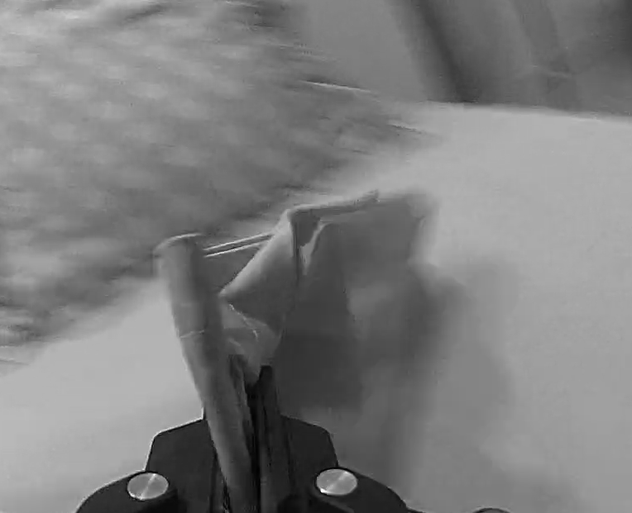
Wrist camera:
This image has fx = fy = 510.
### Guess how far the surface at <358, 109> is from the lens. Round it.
52 centimetres

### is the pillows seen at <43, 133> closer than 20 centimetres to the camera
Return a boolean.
False

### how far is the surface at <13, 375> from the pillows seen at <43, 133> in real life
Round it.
22 centimetres

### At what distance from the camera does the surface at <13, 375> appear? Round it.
38 centimetres

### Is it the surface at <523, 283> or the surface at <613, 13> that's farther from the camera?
The surface at <613, 13>

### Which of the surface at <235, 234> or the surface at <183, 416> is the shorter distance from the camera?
The surface at <183, 416>

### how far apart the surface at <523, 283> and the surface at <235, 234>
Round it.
29 centimetres

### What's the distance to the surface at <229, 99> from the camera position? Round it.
44 centimetres

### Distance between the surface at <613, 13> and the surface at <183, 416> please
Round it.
159 centimetres

